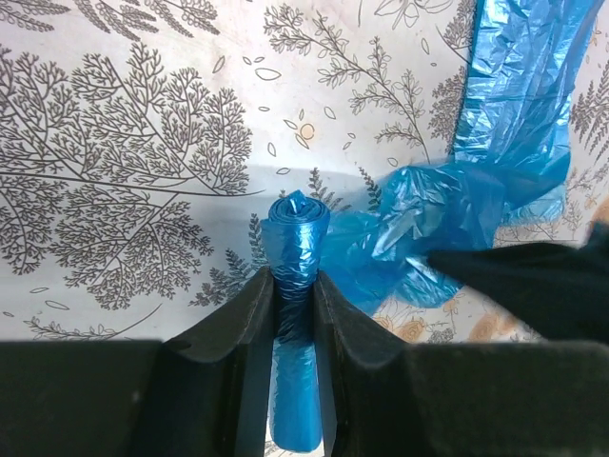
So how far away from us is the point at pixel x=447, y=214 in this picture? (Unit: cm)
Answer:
22.7
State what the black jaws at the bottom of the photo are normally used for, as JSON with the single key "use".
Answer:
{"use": "gripping and holding objects"}
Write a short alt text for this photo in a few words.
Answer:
Gripper holding rolled blue plastic
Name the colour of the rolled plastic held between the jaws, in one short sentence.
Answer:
The rolled plastic is blue.
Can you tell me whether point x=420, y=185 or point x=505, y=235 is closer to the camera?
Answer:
point x=420, y=185
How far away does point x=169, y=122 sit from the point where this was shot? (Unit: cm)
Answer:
14.5
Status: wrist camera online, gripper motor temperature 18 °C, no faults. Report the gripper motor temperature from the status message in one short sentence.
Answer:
The gripper motor temperature is 18 °C.
